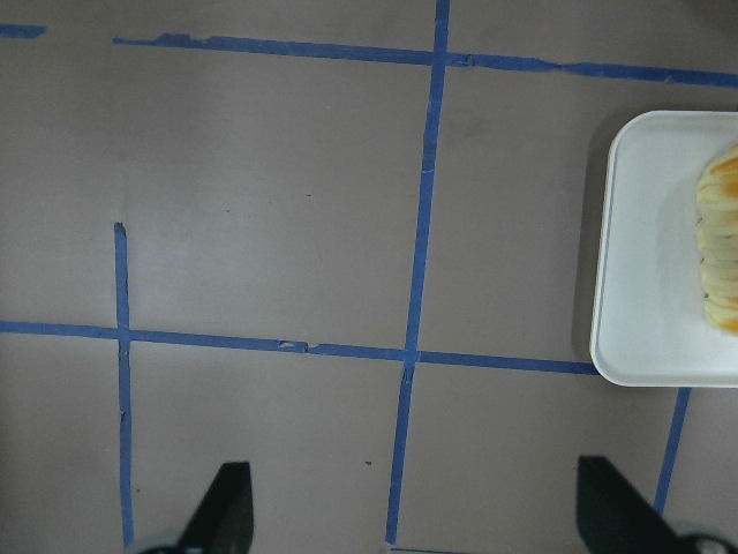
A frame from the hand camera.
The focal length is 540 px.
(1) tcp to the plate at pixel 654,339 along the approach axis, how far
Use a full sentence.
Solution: Only counting the approach direction, the plate at pixel 654,339 is forward of the fingertip plane by 28.6 cm.
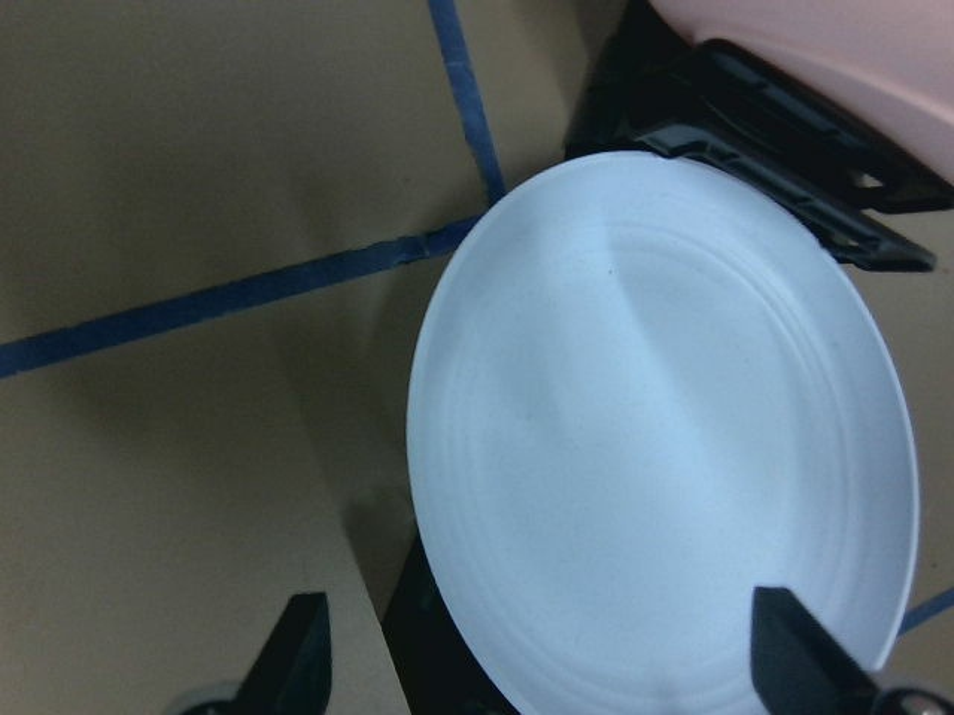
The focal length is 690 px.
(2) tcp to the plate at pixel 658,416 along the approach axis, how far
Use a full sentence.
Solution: Only counting the approach direction, the plate at pixel 658,416 is forward of the fingertip plane by 9.5 cm.
